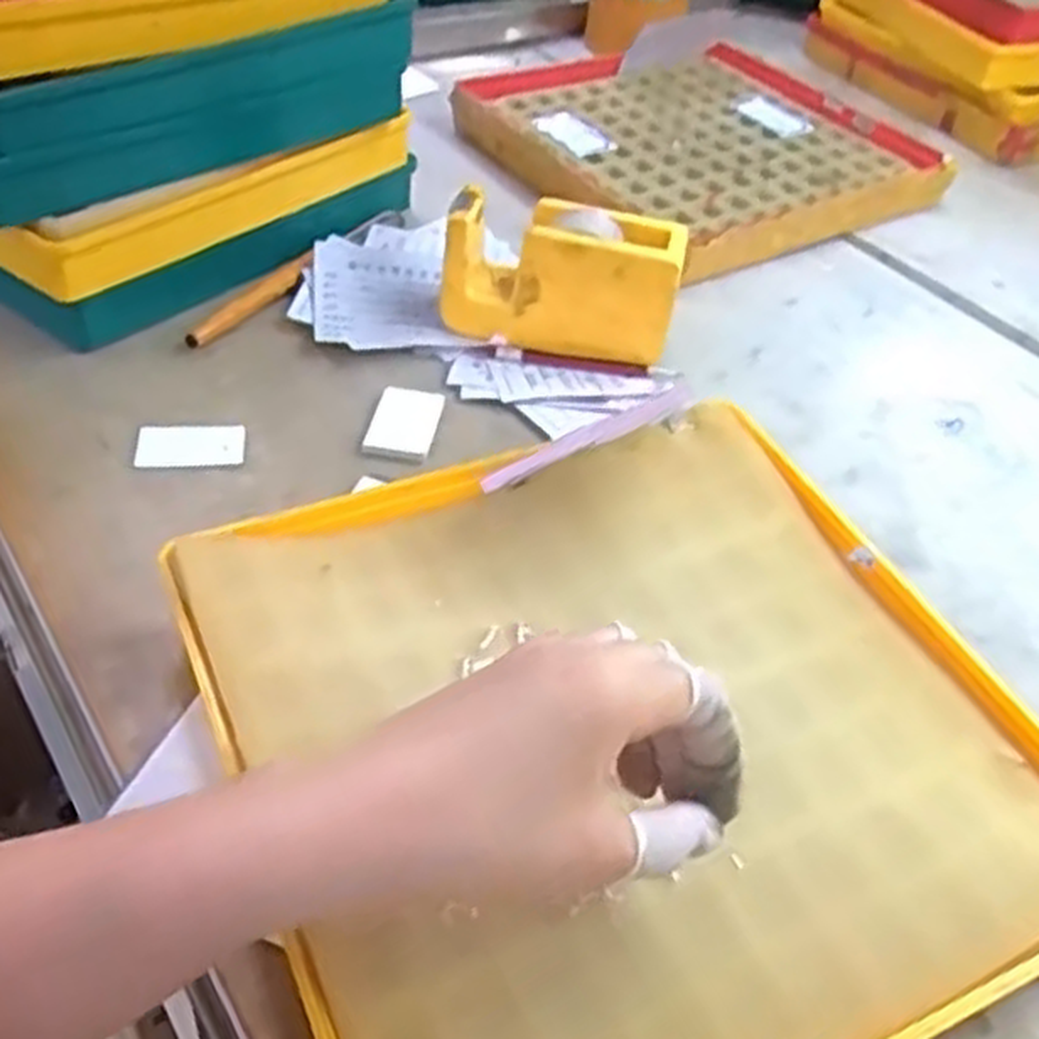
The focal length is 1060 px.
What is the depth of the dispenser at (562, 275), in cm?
60.5
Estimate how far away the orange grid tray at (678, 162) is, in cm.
82.4
